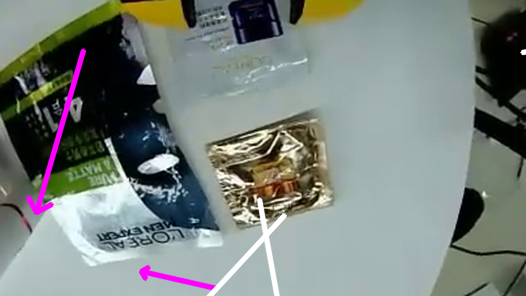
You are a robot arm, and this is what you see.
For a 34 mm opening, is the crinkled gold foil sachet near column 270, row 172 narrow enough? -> no
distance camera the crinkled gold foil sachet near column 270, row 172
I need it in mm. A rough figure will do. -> Maybe 157 mm.
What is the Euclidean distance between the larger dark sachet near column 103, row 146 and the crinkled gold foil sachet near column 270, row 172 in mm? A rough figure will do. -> 98 mm or so.
